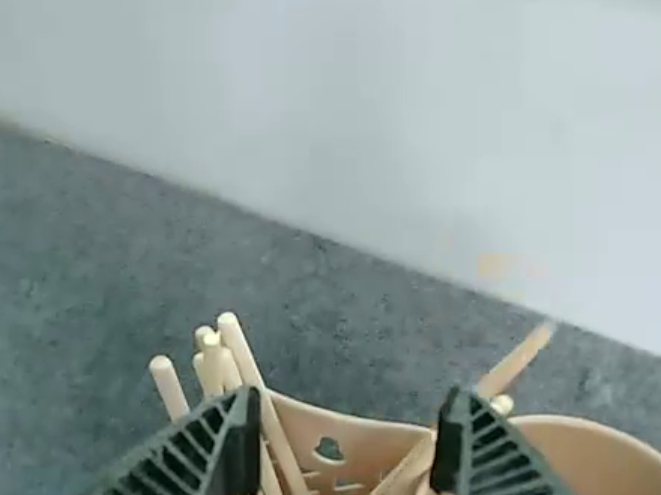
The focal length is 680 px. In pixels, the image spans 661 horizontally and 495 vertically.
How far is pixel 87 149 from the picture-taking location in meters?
0.535

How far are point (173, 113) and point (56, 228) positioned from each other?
11.7cm

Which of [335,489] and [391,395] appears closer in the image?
[335,489]

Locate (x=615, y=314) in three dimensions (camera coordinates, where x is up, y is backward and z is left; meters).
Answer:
(-0.040, -0.411, -0.169)

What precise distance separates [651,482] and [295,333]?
26.7 cm

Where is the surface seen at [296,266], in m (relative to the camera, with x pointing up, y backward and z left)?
(-0.013, -0.457, 0.023)

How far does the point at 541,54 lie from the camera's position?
32.3 centimetres

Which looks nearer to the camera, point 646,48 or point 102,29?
point 646,48

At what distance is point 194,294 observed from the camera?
437 mm

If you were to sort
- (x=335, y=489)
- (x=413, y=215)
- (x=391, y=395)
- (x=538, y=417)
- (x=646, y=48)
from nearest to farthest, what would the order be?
(x=538, y=417) → (x=335, y=489) → (x=646, y=48) → (x=391, y=395) → (x=413, y=215)

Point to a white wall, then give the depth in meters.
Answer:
(331, 98), 0.396 meters

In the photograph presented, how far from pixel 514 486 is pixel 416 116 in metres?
0.300

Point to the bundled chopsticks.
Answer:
[233, 384]

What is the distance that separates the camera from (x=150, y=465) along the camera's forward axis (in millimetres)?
100

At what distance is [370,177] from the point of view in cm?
42.4

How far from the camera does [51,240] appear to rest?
466mm

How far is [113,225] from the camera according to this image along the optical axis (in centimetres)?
47.8

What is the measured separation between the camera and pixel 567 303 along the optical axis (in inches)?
16.62

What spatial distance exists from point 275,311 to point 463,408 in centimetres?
31.8
